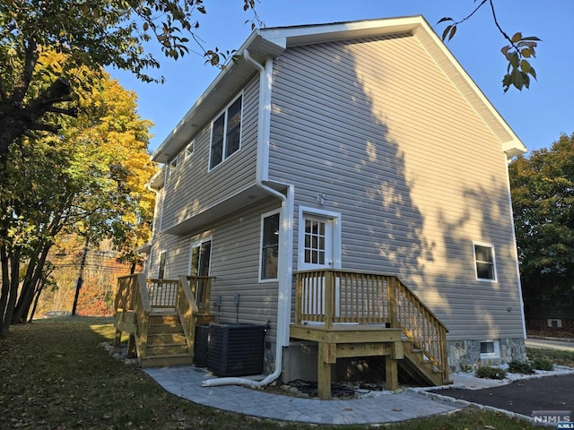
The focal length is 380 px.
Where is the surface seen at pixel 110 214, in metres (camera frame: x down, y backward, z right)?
(-0.02, -15.02, -7.03)

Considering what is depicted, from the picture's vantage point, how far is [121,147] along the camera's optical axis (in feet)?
49.4

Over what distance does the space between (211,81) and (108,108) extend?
29.2 ft

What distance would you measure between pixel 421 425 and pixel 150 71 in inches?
292

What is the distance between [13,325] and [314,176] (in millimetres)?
15570

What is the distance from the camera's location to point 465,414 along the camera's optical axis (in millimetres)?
4898

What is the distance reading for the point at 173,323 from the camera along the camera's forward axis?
8.39 m

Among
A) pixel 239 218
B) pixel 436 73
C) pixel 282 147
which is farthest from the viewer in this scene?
pixel 436 73

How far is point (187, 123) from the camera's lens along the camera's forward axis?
10.5 metres

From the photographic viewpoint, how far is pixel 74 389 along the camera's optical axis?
5.75 metres

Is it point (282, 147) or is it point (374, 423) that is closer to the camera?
point (374, 423)

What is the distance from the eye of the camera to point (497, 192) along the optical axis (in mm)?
10742

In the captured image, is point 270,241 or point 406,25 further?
point 406,25

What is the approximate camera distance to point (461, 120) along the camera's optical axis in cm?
1054

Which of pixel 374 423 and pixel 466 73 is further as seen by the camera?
pixel 466 73

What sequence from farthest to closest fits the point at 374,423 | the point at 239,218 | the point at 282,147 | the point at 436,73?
1. the point at 436,73
2. the point at 239,218
3. the point at 282,147
4. the point at 374,423

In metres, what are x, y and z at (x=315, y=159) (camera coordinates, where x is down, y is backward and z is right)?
(-1.13, -7.62, 0.57)

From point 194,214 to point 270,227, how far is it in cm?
312

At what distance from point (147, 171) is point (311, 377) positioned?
13137 millimetres

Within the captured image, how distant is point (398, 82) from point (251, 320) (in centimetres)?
672

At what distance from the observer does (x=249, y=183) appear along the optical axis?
23.9ft

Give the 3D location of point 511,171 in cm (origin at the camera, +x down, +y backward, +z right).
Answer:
(-261, -2258, 1348)

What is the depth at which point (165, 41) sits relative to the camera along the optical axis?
4488 mm
